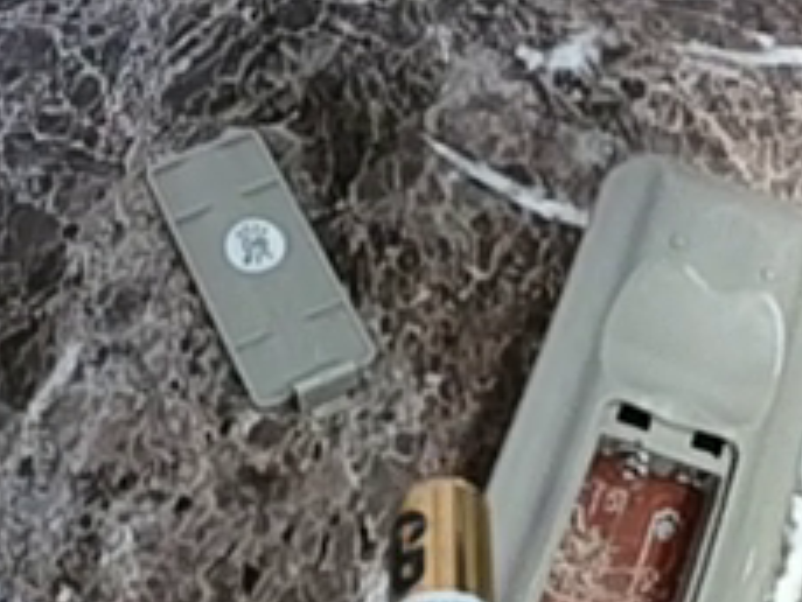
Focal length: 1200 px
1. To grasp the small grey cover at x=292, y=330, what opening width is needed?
~2.3 cm
